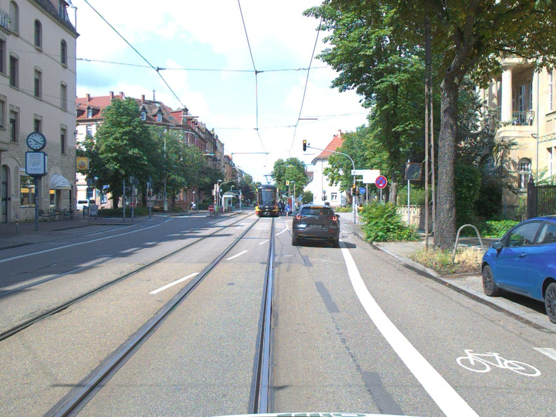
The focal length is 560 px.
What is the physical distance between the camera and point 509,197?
3126cm

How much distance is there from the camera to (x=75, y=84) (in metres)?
48.8

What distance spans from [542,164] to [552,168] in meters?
0.80

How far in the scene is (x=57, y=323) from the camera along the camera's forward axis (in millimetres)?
7331

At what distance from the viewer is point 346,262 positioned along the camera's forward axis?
50.9 ft

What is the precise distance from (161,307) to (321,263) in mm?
7006

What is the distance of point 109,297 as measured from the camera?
932 centimetres

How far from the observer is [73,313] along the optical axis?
7869 millimetres

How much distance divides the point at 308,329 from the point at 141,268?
7.63m

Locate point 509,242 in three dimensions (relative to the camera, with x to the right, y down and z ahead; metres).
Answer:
(4.09, 0.58, 9.85)

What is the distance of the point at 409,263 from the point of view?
624 inches

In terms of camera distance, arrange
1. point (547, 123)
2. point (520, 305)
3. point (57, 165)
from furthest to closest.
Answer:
point (57, 165)
point (547, 123)
point (520, 305)

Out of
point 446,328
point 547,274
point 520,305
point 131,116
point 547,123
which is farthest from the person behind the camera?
point 131,116

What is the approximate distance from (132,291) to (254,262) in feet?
17.3

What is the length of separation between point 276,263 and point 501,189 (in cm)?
2077

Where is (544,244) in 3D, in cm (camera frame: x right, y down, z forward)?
(404, 51, 840)

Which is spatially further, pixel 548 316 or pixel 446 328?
pixel 548 316

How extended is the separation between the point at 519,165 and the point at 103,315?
1304 inches

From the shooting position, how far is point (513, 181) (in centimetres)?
3122

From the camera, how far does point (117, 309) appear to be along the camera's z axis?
8259mm

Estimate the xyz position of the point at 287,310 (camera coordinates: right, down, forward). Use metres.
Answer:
(0.14, 1.45, 8.38)

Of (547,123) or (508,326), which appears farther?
(547,123)

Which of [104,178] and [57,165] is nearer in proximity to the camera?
[57,165]
